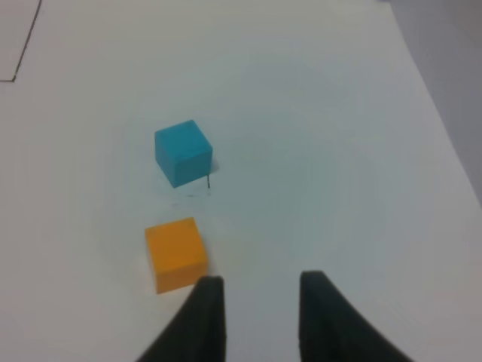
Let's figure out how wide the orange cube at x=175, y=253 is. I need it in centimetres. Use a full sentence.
To grasp the orange cube at x=175, y=253, the gripper must open about 4.2 cm.
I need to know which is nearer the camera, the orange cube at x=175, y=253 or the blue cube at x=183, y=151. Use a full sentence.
Weighing the orange cube at x=175, y=253 against the blue cube at x=183, y=151 for camera distance, the nearer is the orange cube.
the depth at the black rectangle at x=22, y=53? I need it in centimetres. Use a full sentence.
The range from the camera to the black rectangle at x=22, y=53 is 53.1 cm.
